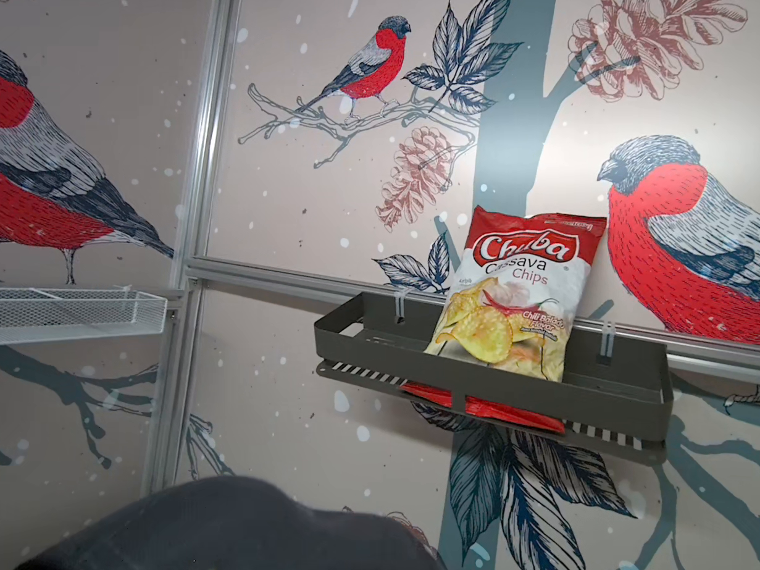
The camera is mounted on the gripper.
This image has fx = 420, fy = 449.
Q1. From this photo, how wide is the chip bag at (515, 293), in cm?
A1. 15.7cm or so.

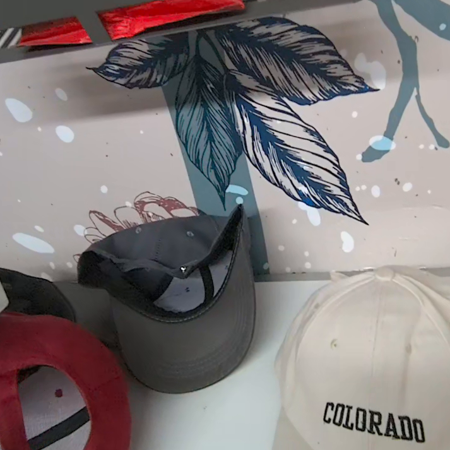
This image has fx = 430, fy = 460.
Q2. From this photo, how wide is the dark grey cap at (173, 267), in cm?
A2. 16.5cm or so.

